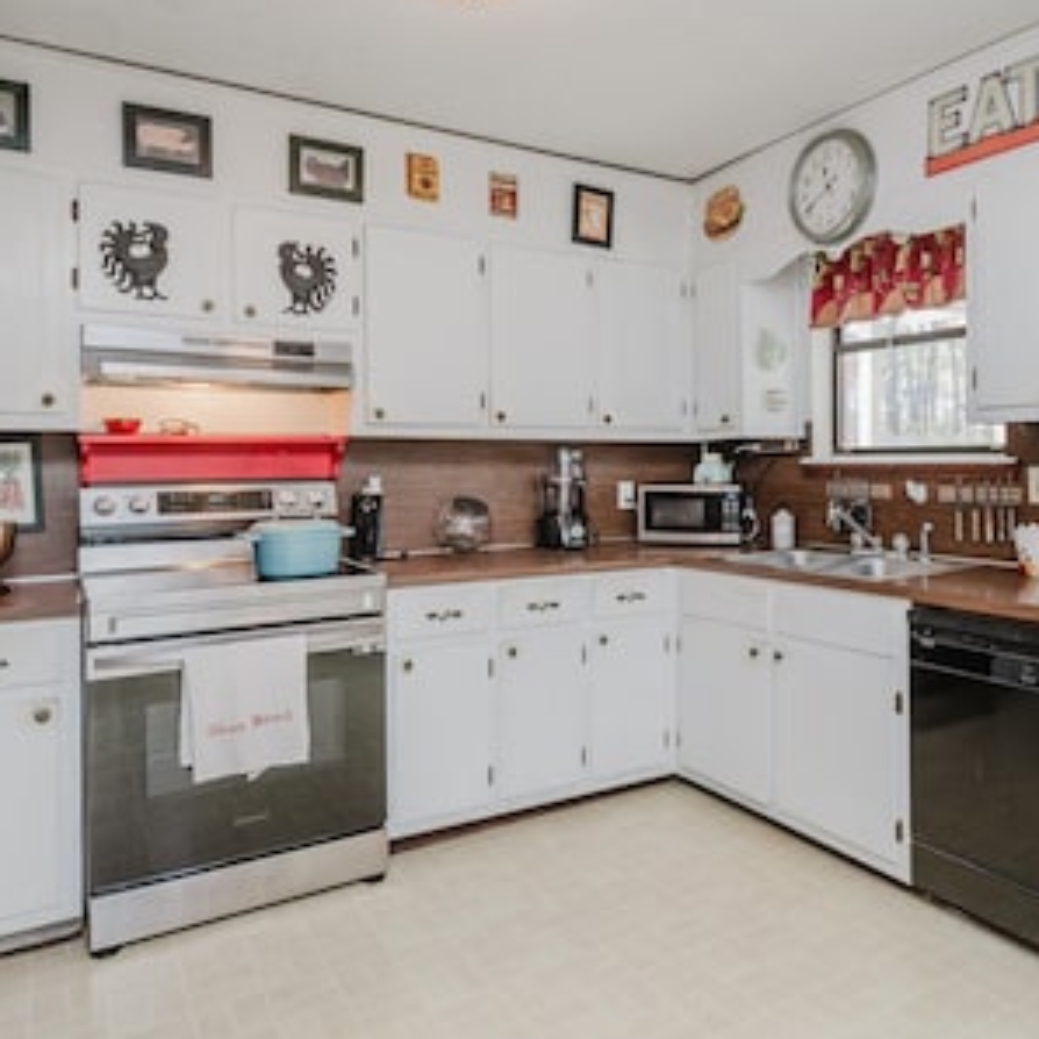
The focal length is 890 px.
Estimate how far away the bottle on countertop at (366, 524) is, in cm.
338.1
